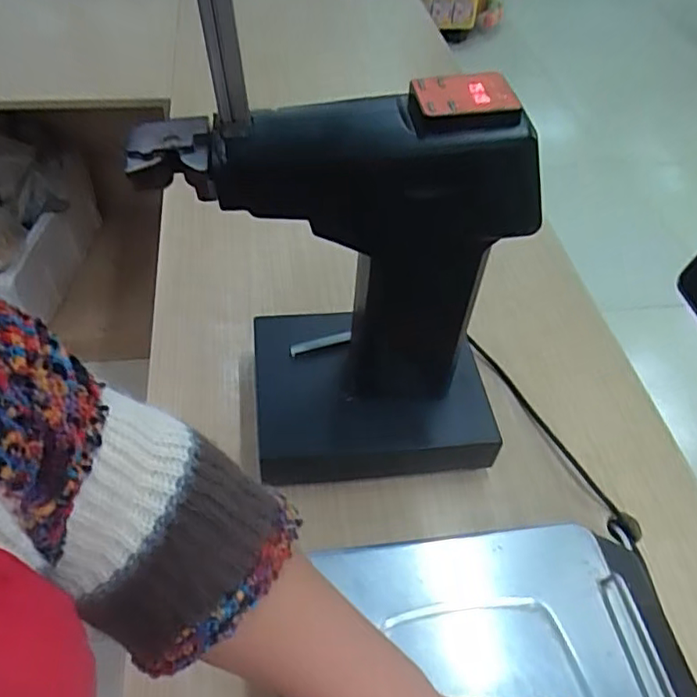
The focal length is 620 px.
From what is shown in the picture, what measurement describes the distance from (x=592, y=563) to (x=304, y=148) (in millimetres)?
400

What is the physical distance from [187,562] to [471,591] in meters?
0.268

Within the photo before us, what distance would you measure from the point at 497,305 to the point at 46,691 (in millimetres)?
640

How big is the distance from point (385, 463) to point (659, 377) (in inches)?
59.49

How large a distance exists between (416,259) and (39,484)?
0.340 metres

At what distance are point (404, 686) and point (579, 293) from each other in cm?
55.1

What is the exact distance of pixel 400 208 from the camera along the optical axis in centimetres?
45.2

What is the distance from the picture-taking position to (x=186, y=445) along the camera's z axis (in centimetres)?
33.0

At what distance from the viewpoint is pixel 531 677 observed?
45.8cm

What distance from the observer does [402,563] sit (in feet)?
1.647

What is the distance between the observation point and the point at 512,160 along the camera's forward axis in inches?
17.62

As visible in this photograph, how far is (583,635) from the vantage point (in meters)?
0.477

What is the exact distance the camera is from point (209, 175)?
440 millimetres

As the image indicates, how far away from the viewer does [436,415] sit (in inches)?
25.37

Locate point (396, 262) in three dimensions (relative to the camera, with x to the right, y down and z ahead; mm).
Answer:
(40, -71, 510)

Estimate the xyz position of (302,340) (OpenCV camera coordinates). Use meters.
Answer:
(-0.053, -0.009, 0.713)

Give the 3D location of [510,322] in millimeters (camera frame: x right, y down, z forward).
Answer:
(203, -33, 773)

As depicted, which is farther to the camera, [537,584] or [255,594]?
[537,584]

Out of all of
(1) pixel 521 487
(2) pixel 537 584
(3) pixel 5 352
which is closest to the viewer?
(3) pixel 5 352

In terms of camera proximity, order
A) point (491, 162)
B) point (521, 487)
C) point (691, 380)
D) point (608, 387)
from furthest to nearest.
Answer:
1. point (691, 380)
2. point (608, 387)
3. point (521, 487)
4. point (491, 162)

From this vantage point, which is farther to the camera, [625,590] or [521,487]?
[521,487]

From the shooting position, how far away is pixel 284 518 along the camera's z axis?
35.2cm

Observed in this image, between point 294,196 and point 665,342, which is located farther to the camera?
point 665,342
